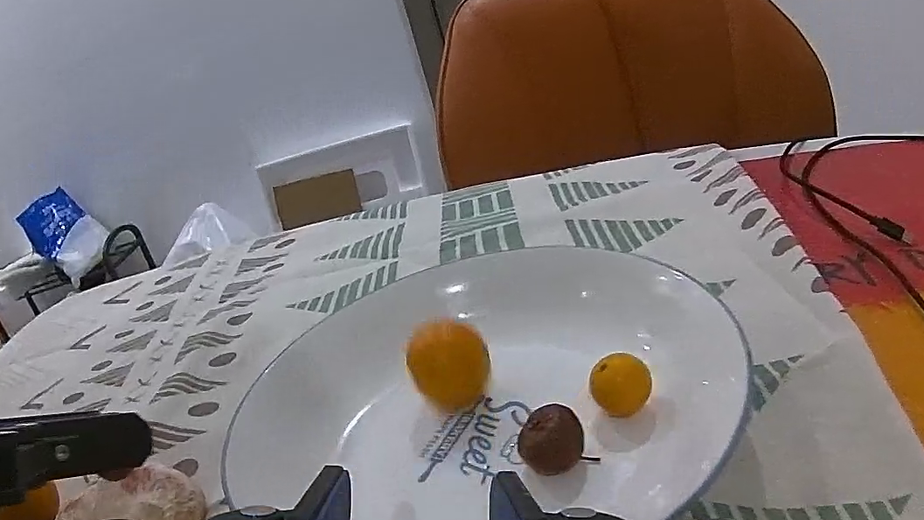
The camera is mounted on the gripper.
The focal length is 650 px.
**Quick check: width of the orange at (449, 362)? Answer in a sentence.**
To fit around the orange at (449, 362), the fingers should spread 3.4 centimeters.

